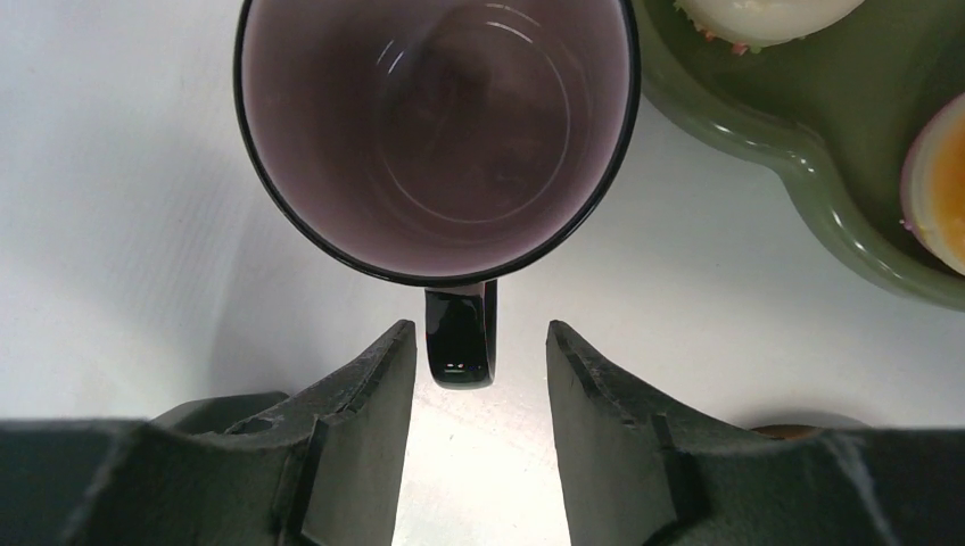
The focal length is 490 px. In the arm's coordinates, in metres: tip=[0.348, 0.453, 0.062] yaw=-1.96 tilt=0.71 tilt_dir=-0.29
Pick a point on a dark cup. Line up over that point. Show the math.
Dark cup: pixel (437, 113)
Spot straight below the gripper: (481, 328)
Error right in the picture: about -0.020 m
Error up in the picture: about 0.069 m
Picture right, in the arm's axes = (cos(yaw), sin(yaw)) = (cos(-1.96), sin(-1.96)) = (-0.379, -0.925)
Picture up, in the arm's axes = (-sin(yaw), cos(yaw)) = (0.925, -0.379)
Move = error right * picture right + error up * picture up = -0.020 * (-0.379, -0.925) + 0.069 * (0.925, -0.379) = (0.071, -0.008) m
Target = tip + move = (0.348, 0.453) + (0.071, -0.008) = (0.419, 0.445) m
Length of the move = sqrt(0.071^2 + (-0.008)^2) = 0.071 m
Lined up already (within 0.02 m)? 0.071 >= 0.02, so no
